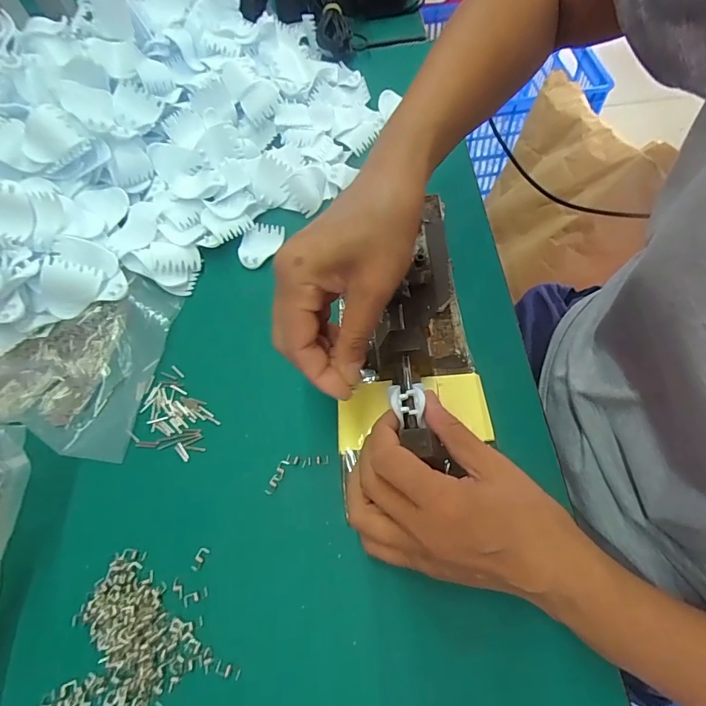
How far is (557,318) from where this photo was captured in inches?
18.68

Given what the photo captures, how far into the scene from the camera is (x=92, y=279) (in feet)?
1.190

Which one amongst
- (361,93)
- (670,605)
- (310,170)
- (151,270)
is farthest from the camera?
(361,93)

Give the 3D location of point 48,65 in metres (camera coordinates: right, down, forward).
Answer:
(-0.262, -0.248, 0.382)

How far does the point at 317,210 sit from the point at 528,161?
1.733 feet

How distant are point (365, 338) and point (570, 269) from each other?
60.3 centimetres

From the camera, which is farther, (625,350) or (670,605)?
(625,350)

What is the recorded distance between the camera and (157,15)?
0.439 m

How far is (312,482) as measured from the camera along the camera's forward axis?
30.6 cm

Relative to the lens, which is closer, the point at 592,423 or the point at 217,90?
the point at 592,423

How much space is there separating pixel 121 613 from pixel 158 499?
69 mm

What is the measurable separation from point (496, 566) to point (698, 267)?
0.186m

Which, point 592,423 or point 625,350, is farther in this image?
point 592,423

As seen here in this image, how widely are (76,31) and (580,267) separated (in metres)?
0.716

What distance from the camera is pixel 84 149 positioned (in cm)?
37.7

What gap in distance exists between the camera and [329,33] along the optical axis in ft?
1.631

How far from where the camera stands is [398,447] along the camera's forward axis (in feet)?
0.801

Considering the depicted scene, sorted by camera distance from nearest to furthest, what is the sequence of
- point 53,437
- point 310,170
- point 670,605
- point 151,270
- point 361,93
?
1. point 670,605
2. point 53,437
3. point 151,270
4. point 310,170
5. point 361,93

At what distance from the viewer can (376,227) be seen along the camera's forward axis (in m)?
0.227

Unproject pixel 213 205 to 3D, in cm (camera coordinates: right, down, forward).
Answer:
(-13.1, -13.9, 41.1)

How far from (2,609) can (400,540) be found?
0.863ft

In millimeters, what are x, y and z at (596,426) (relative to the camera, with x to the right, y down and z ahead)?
(200, 60, 345)

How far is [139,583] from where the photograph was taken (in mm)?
287
